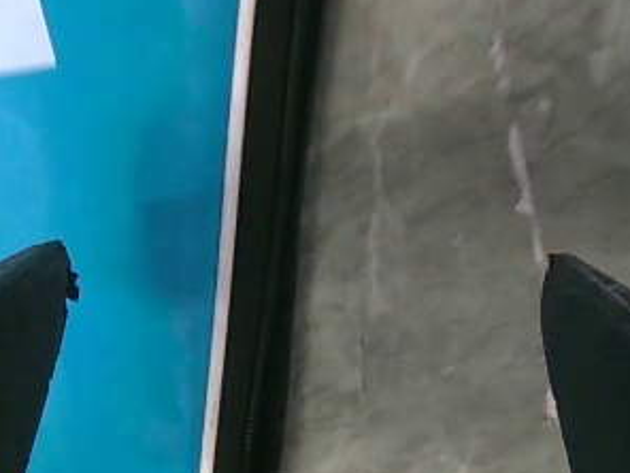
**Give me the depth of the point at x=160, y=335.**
7.6 inches

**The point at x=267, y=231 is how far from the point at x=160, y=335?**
1.3 inches

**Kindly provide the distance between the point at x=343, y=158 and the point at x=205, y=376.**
2.4 inches

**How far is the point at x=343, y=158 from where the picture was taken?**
7.9 inches

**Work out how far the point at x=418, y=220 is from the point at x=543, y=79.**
1.8 inches

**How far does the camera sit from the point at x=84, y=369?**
7.8 inches

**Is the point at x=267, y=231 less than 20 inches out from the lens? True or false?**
True

